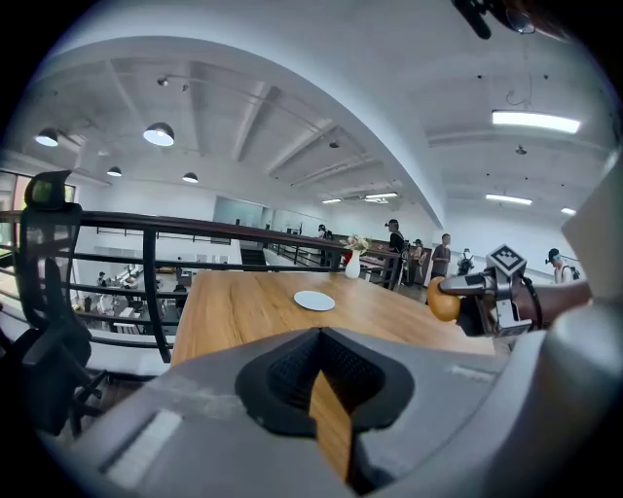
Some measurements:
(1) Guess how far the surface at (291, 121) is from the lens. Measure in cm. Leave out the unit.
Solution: 278
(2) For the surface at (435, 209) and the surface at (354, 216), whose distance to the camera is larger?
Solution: surface at (354, 216)
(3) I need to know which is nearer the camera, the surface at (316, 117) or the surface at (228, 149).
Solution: surface at (316, 117)
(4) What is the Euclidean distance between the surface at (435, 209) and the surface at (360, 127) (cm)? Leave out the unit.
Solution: 296
